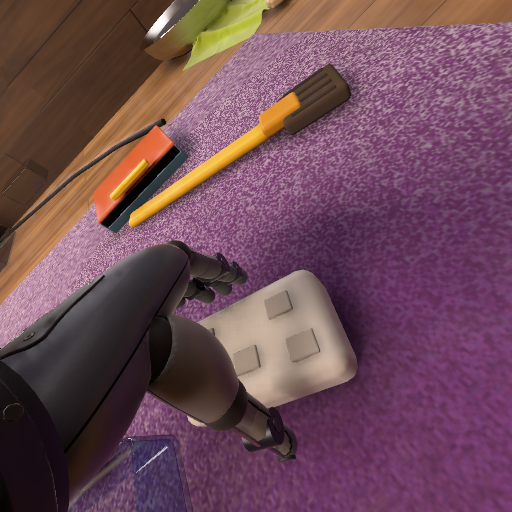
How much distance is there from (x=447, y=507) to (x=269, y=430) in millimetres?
103

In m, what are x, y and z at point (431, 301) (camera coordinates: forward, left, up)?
(0.181, -0.120, -0.031)

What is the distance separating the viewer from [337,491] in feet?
0.53

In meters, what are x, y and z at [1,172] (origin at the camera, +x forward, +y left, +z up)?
(1.308, 1.261, 0.414)

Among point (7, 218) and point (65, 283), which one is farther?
point (7, 218)

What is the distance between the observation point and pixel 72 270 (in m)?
0.53

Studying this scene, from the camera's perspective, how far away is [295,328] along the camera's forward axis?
0.578ft

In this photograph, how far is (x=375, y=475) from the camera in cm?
15.5

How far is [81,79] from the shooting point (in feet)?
4.13

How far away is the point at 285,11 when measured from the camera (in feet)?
1.97

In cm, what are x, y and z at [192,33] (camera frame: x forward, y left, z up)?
(79.0, 19.0, 66.6)

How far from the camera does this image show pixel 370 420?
0.552ft

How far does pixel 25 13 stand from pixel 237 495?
1.72m

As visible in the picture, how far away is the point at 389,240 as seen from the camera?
0.707 feet

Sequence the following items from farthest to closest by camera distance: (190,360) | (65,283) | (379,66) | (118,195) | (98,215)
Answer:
(65,283) > (98,215) > (118,195) > (379,66) > (190,360)

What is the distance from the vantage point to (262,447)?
12.9 centimetres

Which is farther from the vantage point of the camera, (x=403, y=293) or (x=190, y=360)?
(x=403, y=293)

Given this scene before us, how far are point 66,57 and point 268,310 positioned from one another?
1.62 meters

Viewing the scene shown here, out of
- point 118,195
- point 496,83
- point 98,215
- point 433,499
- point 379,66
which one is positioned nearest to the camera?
point 433,499

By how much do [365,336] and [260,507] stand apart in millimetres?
136

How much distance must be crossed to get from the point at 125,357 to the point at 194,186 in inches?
14.48

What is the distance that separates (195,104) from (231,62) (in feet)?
0.41
